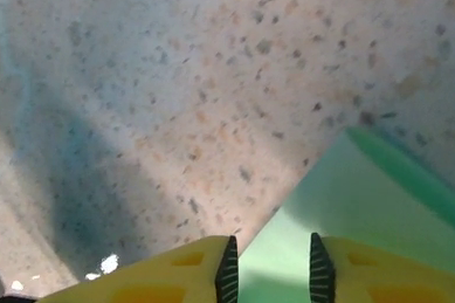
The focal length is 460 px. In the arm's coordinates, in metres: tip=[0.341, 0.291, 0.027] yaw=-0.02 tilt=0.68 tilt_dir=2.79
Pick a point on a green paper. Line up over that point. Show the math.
Green paper: at (367, 193)
Spot straight below the gripper: (322, 219)
Offset right in the picture ≈ 0.012 m
Offset up in the picture ≈ 0.010 m
Picture right, in the arm's axes = (cos(yaw), sin(yaw)) = (cos(-0.02), sin(-0.02)) = (1.000, -0.020)
Picture up, in the arm's axes = (-sin(yaw), cos(yaw)) = (0.020, 1.000)
Move = offset right × picture right + offset up × picture up = 0.012 × (1.000, -0.020) + 0.010 × (0.020, 1.000) = (0.012, 0.010) m
Goal = tip + move = (0.341, 0.291) + (0.012, 0.010) = (0.353, 0.301) m
Length of the move = √(0.012² + 0.010²) = 0.016 m
Already lined up (within 0.02 m)? 0.016 < 0.02, so yes
